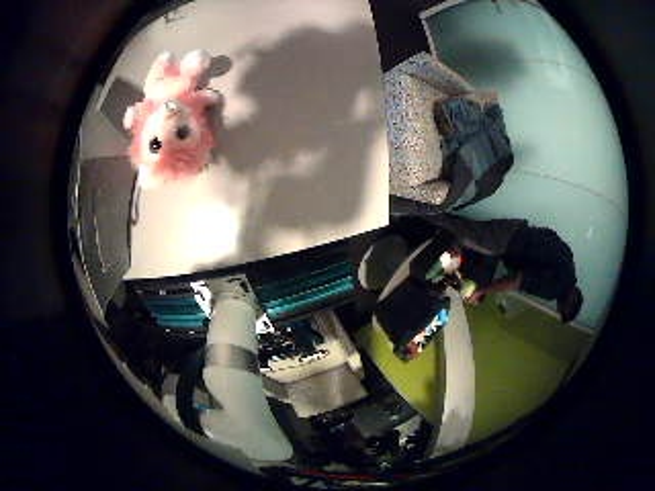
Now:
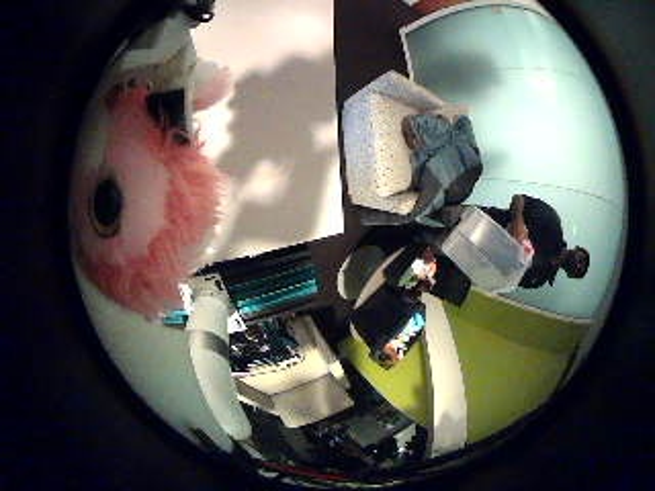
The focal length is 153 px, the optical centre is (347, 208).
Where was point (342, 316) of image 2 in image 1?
[363, 306]
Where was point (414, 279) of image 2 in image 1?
[441, 273]
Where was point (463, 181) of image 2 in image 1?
[494, 171]
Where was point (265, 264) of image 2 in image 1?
[295, 263]
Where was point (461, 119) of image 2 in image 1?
[493, 107]
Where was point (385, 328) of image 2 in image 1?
[411, 323]
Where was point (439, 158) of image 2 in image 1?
[471, 146]
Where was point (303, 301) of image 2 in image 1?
[336, 300]
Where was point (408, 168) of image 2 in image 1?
[439, 156]
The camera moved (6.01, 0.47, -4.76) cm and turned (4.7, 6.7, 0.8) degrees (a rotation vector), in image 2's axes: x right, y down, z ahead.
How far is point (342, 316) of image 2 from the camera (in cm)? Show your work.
Same point in image 1: (363, 306)
Lens distortion: too large to triangulate
Depth by eye ≈ 153.7 cm
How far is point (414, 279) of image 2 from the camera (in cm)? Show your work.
Same point in image 1: (441, 273)
Lens distortion: too large to triangulate
Depth by eye ≈ 87.0 cm
